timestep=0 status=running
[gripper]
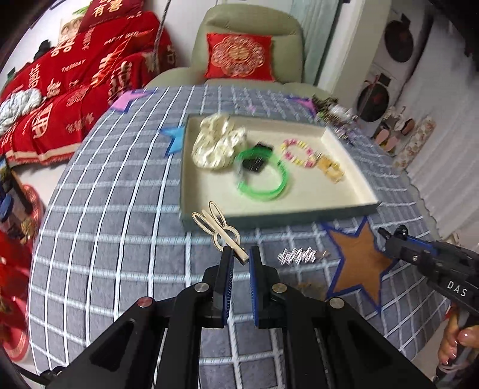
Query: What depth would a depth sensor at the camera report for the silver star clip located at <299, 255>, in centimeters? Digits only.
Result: 20.0
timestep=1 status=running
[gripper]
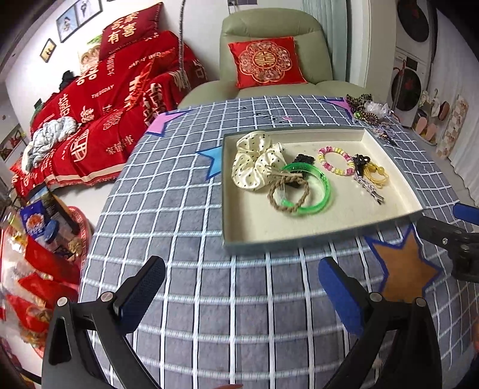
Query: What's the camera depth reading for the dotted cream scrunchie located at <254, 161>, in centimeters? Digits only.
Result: 27.4
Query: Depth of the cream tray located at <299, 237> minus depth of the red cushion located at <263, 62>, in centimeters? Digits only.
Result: -65.2
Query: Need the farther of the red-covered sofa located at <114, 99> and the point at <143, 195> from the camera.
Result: red-covered sofa located at <114, 99>
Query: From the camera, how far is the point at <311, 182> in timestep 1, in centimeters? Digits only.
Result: 25.8
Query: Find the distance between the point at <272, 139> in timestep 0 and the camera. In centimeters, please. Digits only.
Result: 32.5
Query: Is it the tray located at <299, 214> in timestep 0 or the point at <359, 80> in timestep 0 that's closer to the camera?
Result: tray located at <299, 214> in timestep 0
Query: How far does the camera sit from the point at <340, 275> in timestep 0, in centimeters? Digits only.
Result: 19.1
